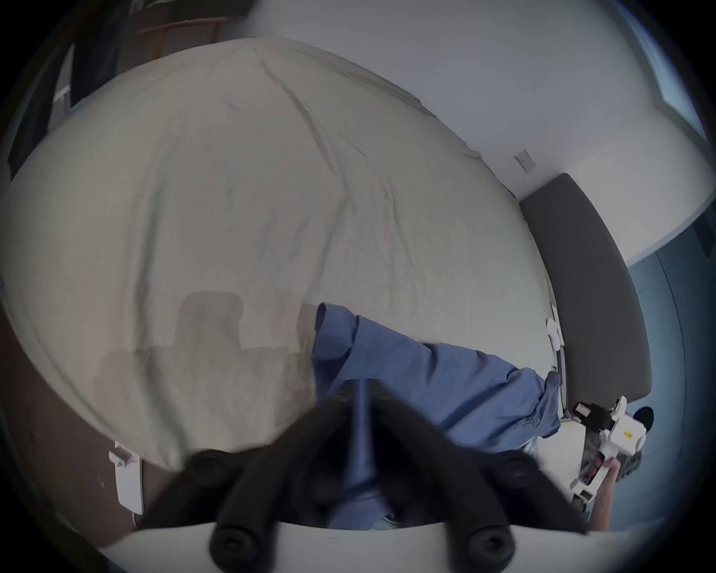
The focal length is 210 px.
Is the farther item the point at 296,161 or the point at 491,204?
the point at 491,204

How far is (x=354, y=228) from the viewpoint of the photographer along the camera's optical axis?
0.807 feet

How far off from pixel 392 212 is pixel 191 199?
0.849 ft

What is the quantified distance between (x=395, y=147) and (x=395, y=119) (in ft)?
0.745

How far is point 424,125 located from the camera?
652 millimetres

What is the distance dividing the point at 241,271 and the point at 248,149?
0.169 m

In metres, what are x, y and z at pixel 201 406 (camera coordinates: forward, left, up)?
(0.111, 0.115, -0.088)

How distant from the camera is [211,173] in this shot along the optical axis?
172mm

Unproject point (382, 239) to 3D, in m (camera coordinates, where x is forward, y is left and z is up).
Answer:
(0.265, -0.031, 0.061)

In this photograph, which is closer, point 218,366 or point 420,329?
point 218,366

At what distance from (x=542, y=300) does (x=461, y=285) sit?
0.756 metres

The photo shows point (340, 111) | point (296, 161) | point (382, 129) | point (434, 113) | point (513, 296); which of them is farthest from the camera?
point (434, 113)

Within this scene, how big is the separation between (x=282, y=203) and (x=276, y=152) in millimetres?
92

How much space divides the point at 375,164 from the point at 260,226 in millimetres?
244

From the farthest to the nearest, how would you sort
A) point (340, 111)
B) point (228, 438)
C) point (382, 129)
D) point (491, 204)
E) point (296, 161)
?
point (491, 204) > point (382, 129) > point (340, 111) > point (296, 161) > point (228, 438)

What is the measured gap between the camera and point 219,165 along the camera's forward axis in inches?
7.08

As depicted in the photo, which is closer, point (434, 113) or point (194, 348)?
point (194, 348)

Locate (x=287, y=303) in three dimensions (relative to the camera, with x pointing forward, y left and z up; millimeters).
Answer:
(177, 61, -14)

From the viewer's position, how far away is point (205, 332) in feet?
0.436

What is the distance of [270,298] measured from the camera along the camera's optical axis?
0.170 meters

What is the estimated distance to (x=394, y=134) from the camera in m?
0.443

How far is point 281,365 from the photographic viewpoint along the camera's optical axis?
156 mm

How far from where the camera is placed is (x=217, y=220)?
16.4cm
